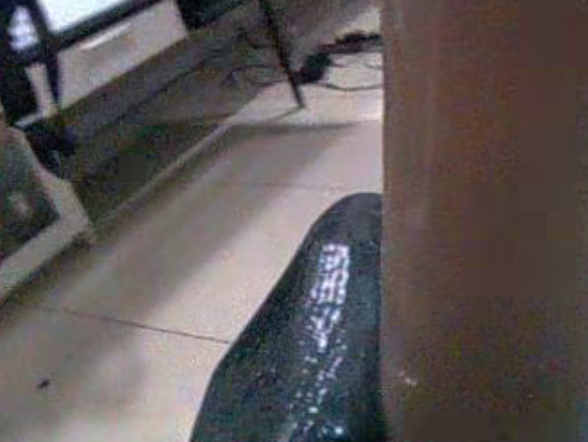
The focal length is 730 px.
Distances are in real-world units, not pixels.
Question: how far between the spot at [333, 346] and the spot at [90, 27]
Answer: 1021 mm

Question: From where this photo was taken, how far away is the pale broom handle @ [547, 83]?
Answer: 55 mm

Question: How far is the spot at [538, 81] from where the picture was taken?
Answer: 56 mm

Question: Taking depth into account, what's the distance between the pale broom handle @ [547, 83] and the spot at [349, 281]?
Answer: 26 mm

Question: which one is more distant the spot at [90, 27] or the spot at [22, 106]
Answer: the spot at [90, 27]

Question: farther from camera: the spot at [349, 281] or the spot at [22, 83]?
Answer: the spot at [22, 83]

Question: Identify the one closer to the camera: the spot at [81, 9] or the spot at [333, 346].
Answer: the spot at [333, 346]

